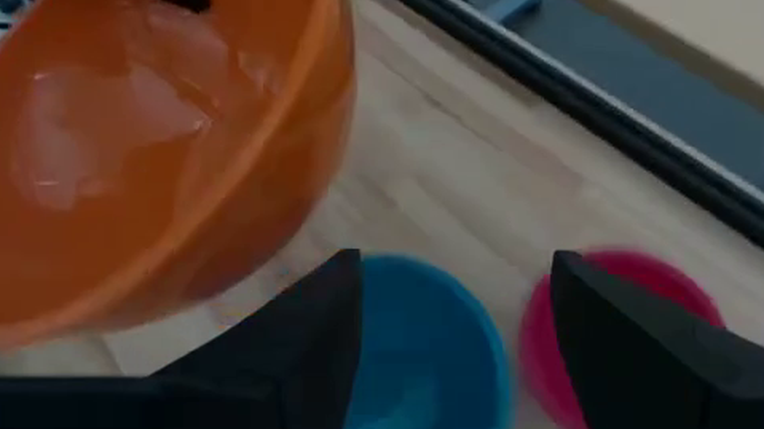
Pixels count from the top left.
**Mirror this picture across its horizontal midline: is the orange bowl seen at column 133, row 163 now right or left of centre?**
left

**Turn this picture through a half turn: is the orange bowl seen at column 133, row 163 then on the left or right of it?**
right

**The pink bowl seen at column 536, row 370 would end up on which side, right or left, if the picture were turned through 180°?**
left

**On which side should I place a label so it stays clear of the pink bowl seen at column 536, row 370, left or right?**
left

